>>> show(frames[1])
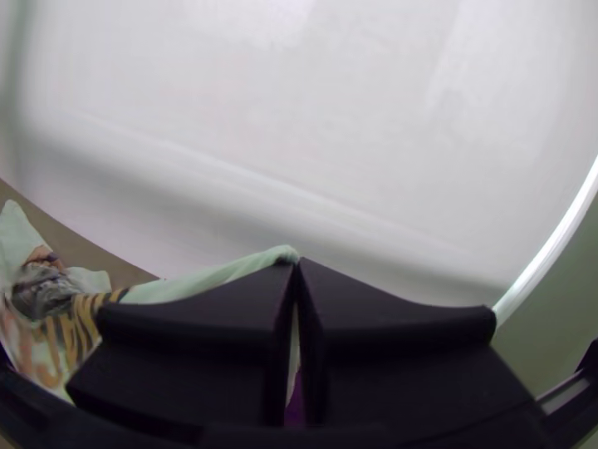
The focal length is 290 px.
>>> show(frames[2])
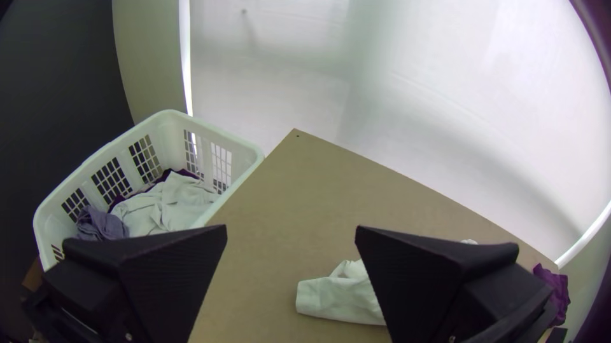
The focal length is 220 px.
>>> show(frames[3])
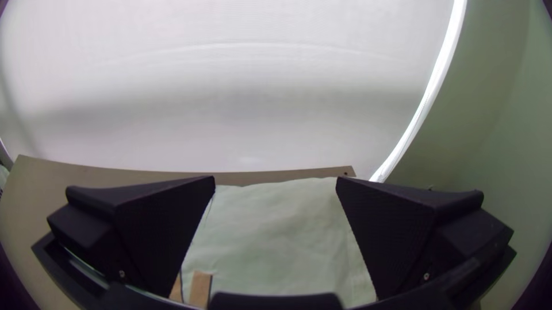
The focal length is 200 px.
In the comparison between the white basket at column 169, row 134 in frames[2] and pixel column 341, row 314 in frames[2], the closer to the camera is pixel column 341, row 314 in frames[2].
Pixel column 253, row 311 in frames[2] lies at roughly 10 inches from the camera.
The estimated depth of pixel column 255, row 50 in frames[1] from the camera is 14 inches.
